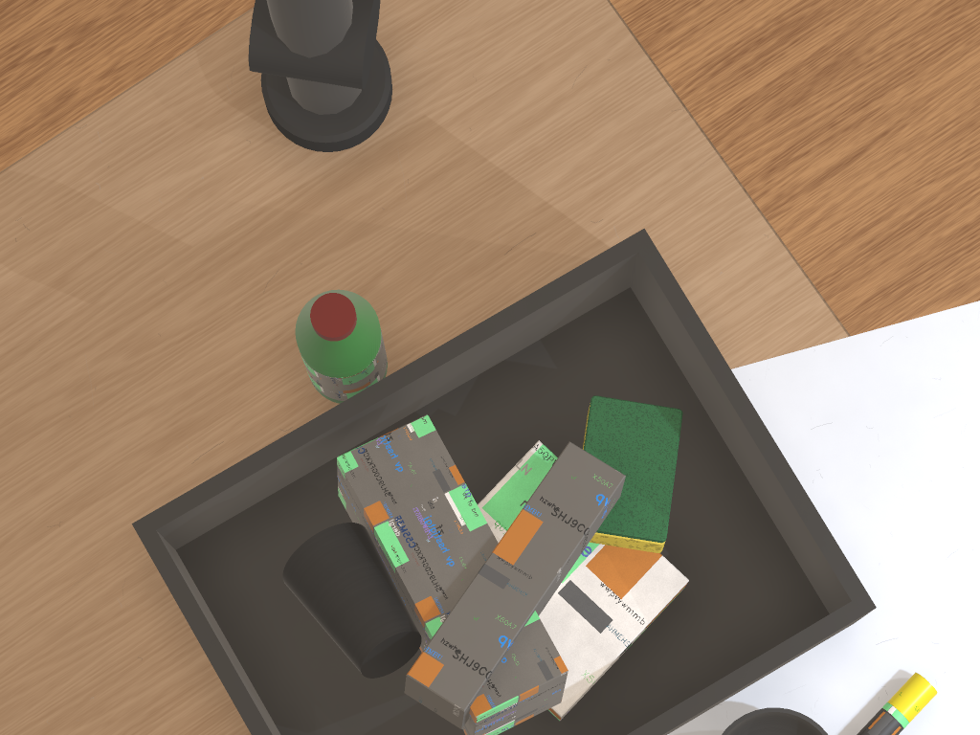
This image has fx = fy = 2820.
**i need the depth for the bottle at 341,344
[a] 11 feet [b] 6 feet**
b

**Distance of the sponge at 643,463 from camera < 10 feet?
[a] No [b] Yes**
b

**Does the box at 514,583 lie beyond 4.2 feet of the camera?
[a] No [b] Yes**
b

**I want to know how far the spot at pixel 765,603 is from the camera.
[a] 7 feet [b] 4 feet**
a

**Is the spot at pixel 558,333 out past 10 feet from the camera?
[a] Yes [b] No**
b

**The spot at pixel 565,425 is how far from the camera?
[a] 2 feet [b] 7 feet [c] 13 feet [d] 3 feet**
b

